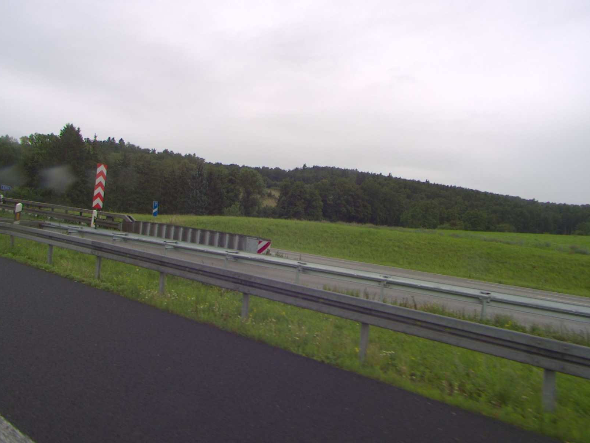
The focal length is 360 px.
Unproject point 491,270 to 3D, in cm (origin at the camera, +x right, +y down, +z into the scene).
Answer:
(1397, 337, 2667)

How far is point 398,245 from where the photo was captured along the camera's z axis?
1227 inches

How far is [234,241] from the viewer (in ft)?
52.8

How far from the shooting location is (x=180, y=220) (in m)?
39.4

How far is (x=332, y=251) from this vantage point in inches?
1204

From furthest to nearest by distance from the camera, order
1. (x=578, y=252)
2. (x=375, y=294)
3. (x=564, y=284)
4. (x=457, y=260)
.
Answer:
(x=578, y=252)
(x=457, y=260)
(x=564, y=284)
(x=375, y=294)

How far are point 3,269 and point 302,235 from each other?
1096 inches

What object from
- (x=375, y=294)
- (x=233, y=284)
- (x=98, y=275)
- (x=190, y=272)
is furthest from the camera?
(x=375, y=294)

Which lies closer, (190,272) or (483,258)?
(190,272)

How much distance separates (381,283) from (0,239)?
1065cm

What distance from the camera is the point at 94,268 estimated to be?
8726 mm

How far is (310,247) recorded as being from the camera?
3141 cm

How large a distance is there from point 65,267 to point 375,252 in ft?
82.1

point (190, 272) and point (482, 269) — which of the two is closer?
point (190, 272)

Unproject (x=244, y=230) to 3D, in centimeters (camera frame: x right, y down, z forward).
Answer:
(-505, 82, 3614)

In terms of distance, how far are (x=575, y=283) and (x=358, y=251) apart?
47.0 ft

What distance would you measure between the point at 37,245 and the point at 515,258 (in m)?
30.1

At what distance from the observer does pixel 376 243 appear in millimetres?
31878

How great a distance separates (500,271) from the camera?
26388 mm

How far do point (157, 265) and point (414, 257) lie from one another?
25375 mm

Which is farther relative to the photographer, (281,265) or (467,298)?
(281,265)

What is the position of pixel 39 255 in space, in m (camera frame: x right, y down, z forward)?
(-6.64, 0.84, 9.07)

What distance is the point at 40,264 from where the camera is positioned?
8111 mm
